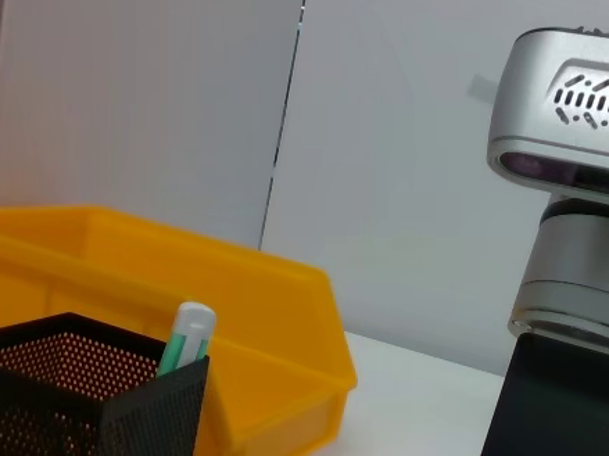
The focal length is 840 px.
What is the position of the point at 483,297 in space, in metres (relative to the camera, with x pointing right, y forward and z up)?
(0.175, 0.821, -0.068)

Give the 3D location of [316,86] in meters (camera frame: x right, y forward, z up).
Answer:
(0.013, 0.854, 0.142)

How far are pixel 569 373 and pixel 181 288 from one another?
1.098 ft

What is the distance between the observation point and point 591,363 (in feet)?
0.825

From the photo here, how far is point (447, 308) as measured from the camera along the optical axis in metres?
0.833

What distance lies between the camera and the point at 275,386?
51.3 centimetres

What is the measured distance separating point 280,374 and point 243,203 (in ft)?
1.144

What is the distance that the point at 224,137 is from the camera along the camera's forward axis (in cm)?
77.4

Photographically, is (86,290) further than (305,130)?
No

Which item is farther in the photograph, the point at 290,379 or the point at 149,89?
the point at 149,89

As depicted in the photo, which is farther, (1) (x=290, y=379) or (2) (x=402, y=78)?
(2) (x=402, y=78)

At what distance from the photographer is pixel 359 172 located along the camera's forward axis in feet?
2.782

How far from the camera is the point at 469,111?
80.8cm

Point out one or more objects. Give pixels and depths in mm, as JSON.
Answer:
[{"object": "tube", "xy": [187, 337], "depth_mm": 331}]

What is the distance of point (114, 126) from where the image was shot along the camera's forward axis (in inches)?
24.57

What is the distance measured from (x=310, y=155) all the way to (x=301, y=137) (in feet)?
0.066

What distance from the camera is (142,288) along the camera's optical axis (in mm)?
400

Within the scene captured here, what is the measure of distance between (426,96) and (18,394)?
0.599 metres
